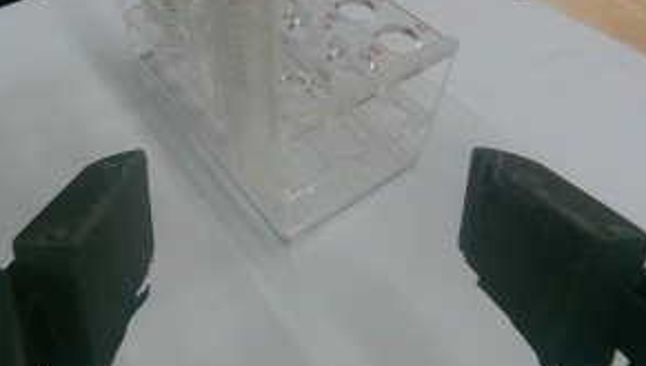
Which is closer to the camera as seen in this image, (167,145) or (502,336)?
(502,336)

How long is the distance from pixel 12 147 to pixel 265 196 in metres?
0.135

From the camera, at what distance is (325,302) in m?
0.197

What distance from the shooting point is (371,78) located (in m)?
0.171

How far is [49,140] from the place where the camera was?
0.234 meters

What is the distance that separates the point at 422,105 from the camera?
267 millimetres

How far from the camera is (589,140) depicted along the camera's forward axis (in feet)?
0.854

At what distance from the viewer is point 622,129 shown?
26.7 centimetres

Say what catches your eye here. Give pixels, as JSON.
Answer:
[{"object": "tube", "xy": [240, 43]}, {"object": "clear rack", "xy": [325, 129]}]

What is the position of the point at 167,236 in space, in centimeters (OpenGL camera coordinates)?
(-6.9, -2.4, -20.9)

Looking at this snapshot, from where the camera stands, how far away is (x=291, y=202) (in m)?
0.219

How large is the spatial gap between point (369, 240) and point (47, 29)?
0.782 ft

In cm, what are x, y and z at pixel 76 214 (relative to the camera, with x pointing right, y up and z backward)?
(-3.9, -0.5, -7.3)

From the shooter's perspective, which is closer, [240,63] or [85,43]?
[240,63]

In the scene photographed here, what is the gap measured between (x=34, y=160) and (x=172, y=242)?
88mm

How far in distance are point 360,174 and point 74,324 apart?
176 mm

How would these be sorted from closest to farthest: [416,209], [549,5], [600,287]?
[600,287] → [416,209] → [549,5]

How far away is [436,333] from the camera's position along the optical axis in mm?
194
